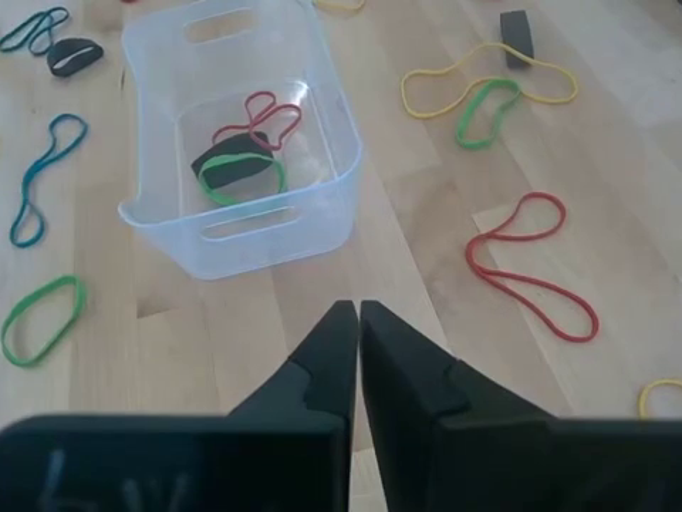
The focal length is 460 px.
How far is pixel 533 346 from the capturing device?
0.273 meters

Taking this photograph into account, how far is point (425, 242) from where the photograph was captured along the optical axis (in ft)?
1.023

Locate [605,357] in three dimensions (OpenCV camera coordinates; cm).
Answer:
(14.7, 5.6, 26.7)

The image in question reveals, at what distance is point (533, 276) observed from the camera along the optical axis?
29.5 cm

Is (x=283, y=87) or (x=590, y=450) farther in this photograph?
(x=283, y=87)

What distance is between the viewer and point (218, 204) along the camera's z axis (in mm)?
338

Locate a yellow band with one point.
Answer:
(479, 81)

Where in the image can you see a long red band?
(515, 276)

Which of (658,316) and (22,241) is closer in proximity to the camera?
(658,316)

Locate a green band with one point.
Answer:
(41, 316)

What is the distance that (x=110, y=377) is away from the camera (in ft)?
0.911

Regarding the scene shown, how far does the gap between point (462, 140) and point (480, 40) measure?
0.393ft

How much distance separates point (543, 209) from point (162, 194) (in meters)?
0.263

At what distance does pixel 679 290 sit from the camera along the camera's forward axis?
0.932 feet

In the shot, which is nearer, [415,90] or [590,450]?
[590,450]

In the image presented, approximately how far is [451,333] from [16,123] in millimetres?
422

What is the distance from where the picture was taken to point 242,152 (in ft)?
1.088

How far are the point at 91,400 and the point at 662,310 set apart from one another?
343mm

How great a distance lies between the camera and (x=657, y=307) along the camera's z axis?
280 millimetres

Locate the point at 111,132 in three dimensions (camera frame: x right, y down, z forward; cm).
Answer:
(-20.1, -10.8, 38.7)
